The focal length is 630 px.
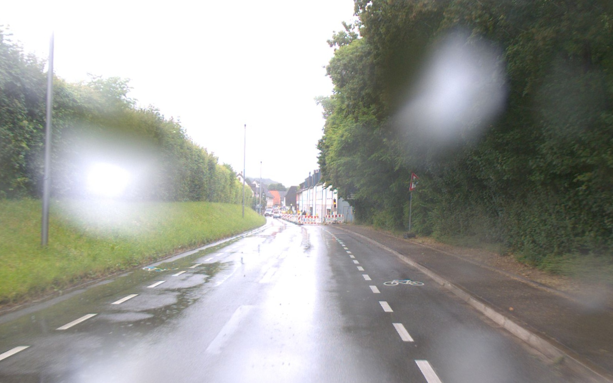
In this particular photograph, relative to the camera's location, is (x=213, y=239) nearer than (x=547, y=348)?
No

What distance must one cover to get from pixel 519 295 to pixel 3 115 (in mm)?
12628

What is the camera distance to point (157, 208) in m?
28.3

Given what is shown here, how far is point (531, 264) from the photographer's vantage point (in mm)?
13679

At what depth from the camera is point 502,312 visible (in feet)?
27.9

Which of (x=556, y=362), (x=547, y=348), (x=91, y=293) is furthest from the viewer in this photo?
(x=91, y=293)

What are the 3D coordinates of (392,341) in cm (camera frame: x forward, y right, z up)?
(713, 98, -164)

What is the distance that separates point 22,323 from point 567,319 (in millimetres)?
8150

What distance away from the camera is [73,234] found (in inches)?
621

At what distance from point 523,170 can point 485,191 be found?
4.93 meters

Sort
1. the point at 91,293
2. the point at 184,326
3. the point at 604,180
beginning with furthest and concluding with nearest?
the point at 91,293 → the point at 604,180 → the point at 184,326

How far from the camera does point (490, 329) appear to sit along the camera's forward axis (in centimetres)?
776

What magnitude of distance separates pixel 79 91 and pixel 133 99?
2998mm

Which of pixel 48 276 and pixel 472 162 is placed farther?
pixel 472 162

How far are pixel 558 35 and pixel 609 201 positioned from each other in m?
3.96

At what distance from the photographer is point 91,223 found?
58.4 ft

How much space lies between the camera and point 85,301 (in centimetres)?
1279

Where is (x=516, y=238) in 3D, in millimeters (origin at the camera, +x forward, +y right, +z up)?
(15872, 5399, -1158)

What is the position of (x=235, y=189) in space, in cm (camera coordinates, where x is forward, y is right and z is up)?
(8030, -898, 18)

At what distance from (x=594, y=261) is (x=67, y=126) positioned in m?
15.4

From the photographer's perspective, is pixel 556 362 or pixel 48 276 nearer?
pixel 556 362

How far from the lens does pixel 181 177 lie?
38023mm

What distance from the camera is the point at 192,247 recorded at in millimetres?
22894
